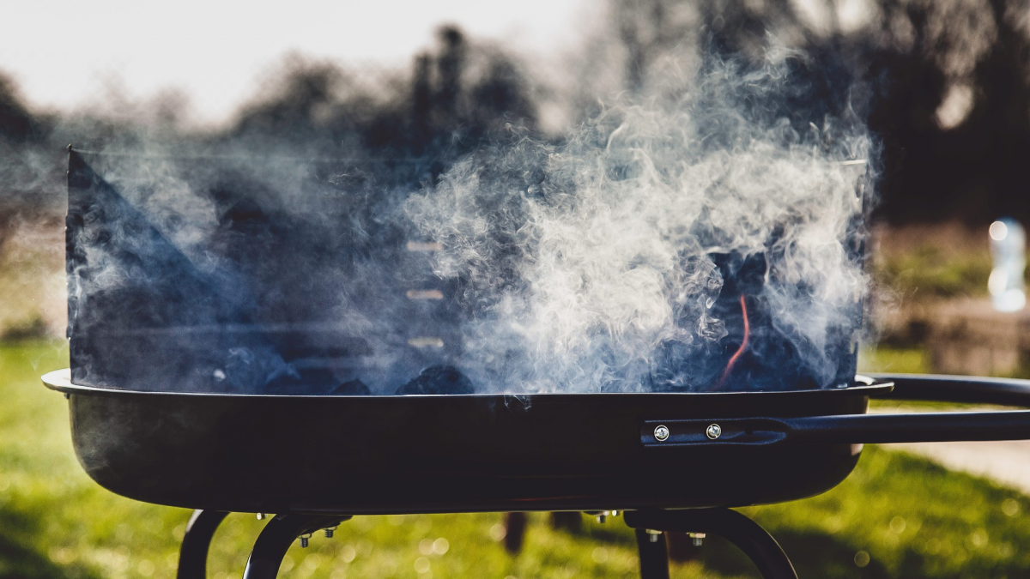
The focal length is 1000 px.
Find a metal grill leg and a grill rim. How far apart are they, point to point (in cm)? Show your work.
Metal grill leg: at (720, 527), depth ≈ 55.7 cm
Grill rim: at (857, 387), depth ≈ 53.5 cm
Gap across the image ≈ 10.7 cm
Depth gap = 55.7 - 53.5 = 2.2 cm
Total distance = √(gap across the image² + depth gap²) = √(10.7² + 2.2²) = 10.9 cm
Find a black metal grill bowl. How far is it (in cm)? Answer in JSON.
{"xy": [452, 452], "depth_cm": 48.6}
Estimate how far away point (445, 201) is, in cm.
67.7
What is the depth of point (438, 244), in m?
0.682
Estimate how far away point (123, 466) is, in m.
0.517
